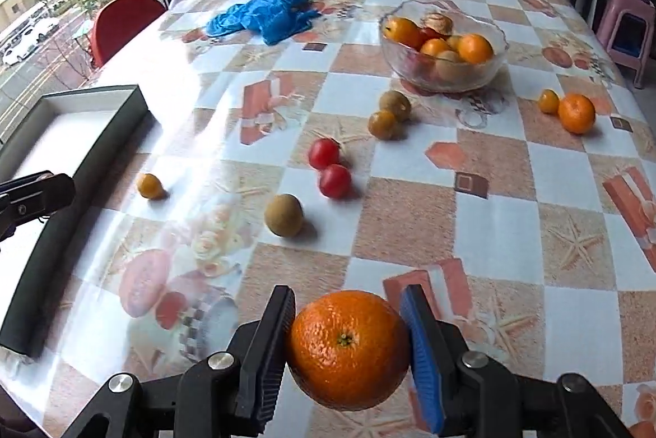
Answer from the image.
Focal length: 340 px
If a vertical line swept across the image from left to right, which would it hit last: the small yellow fruit at pixel (150, 187) or the tan round fruit at pixel (284, 217)? Return JSON.
Answer: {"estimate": "the tan round fruit"}
Starting your eye at the orange at pixel (347, 344) in the image and moving it to the small yellow fruit at pixel (150, 187), does your gaze move left or right? Return JSON.
Answer: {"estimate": "left"}
Would a line sliding down from the top of the photo reach the orange at pixel (347, 344) before the tan round fruit at pixel (284, 217)? Return JSON.
Answer: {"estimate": "no"}
